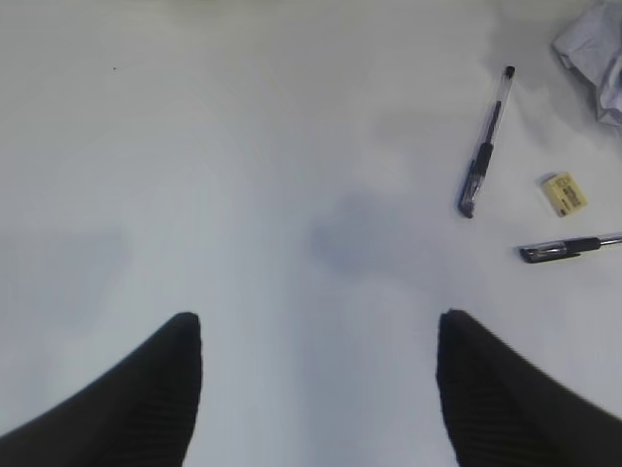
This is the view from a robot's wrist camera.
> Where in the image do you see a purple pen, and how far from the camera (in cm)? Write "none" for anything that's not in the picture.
none
> Compute the norm of the vector from the pen at (485,156) to the spot at (452,142). Write "none" for anything that's not in the picture.
2.9 cm
